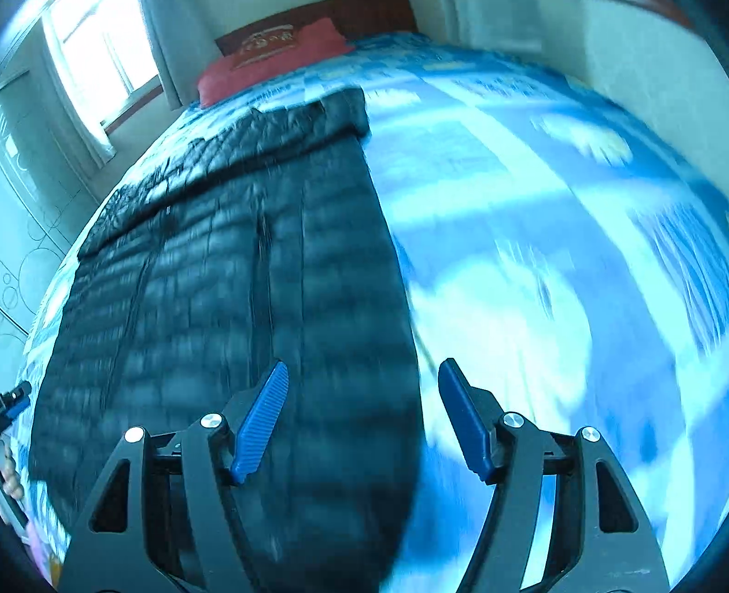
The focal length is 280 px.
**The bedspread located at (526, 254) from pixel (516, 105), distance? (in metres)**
0.304 m

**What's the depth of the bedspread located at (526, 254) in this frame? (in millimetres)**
165 mm

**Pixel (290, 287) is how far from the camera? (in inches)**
7.1 in

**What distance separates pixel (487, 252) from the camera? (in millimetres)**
174 mm

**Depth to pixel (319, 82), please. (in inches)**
23.2 in

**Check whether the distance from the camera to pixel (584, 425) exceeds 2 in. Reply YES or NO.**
YES

